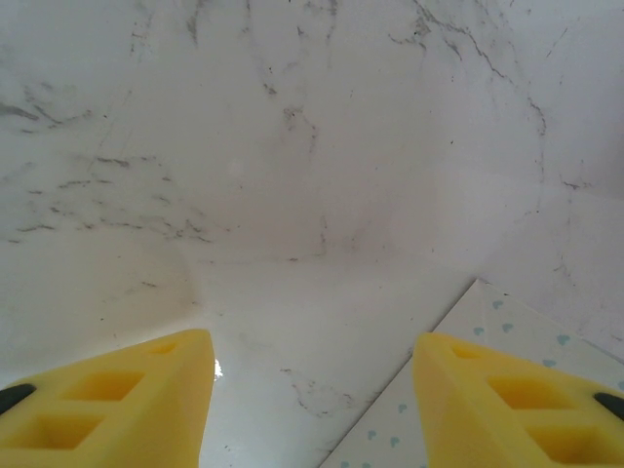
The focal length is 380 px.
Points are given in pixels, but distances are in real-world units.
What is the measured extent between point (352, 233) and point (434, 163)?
37 mm

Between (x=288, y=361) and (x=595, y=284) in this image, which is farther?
(x=595, y=284)

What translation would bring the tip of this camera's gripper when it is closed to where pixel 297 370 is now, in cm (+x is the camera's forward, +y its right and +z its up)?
(2.9, -0.5, -1.5)

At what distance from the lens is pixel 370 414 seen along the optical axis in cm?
14.4

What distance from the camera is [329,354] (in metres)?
0.13

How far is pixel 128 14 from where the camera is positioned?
0.255 ft

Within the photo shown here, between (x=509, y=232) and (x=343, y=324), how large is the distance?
80mm

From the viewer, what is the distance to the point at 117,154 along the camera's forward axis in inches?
3.31

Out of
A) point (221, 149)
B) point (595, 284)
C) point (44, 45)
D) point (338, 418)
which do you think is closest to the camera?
point (44, 45)

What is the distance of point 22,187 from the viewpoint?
3.07 inches

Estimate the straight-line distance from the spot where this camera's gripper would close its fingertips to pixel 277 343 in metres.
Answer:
0.03

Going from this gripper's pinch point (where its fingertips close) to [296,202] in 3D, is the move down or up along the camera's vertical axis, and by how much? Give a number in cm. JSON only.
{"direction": "up", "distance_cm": 3.8}

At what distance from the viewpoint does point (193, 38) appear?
0.276 feet

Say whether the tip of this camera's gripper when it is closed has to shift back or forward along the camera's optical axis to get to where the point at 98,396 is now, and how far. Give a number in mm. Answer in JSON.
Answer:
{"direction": "back", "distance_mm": 23}

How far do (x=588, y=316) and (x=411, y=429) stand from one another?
138mm

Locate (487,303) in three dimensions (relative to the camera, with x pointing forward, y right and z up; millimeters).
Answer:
(142, 67, -27)

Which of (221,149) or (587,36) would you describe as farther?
(587,36)

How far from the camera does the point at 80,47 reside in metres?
0.08

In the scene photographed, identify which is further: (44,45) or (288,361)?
(288,361)

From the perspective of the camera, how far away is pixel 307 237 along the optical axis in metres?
0.11

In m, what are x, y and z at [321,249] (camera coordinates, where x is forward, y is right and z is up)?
(0.115, 0.003, -0.005)

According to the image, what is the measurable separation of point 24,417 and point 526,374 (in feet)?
0.28

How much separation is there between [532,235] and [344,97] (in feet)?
0.36

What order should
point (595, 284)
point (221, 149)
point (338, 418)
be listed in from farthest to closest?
point (595, 284) > point (338, 418) > point (221, 149)

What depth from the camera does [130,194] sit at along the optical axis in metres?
0.09

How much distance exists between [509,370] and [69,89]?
103 millimetres

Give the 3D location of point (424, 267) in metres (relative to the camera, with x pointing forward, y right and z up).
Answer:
(0.137, 0.041, -0.012)
